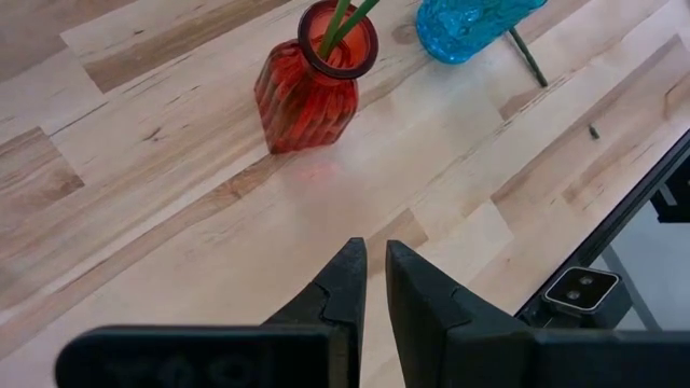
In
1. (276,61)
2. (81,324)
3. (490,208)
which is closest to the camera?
(276,61)

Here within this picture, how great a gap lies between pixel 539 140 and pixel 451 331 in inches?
12.65

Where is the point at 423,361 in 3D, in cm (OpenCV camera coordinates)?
(1.6, 3.5, 7.5)

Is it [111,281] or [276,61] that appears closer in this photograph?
[276,61]

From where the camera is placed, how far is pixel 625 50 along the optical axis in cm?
37.4

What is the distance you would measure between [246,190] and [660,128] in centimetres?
44.2

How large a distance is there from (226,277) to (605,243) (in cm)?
35.0

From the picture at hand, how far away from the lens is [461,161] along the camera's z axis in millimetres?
299

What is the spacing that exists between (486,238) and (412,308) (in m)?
0.243

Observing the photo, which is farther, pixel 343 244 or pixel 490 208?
pixel 490 208

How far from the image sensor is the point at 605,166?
1.149 feet

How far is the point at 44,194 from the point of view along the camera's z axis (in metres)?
0.208

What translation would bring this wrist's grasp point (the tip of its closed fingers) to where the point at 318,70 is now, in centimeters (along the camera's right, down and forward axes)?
(-2.3, -7.4, 4.2)

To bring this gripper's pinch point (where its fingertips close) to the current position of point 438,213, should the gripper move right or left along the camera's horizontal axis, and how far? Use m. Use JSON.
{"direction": "right", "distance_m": 0.065}

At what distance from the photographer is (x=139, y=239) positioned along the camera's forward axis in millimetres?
221

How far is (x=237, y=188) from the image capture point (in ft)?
0.794

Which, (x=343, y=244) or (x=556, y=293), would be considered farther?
(x=556, y=293)

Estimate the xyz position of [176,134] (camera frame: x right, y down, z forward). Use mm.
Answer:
(-115, -42, 233)

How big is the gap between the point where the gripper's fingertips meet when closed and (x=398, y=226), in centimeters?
16.9

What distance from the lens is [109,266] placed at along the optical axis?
0.215 metres

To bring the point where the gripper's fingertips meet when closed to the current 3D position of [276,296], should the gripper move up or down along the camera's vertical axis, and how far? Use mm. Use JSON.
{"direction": "down", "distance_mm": 51}

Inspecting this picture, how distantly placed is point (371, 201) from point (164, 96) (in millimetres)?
162

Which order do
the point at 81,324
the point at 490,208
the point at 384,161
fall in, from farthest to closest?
the point at 490,208
the point at 384,161
the point at 81,324

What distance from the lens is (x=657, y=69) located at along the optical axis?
387mm

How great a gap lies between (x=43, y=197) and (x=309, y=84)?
6.95 inches

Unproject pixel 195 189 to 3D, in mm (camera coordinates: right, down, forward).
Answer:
(-102, -5, 234)

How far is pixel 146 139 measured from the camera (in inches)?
8.94
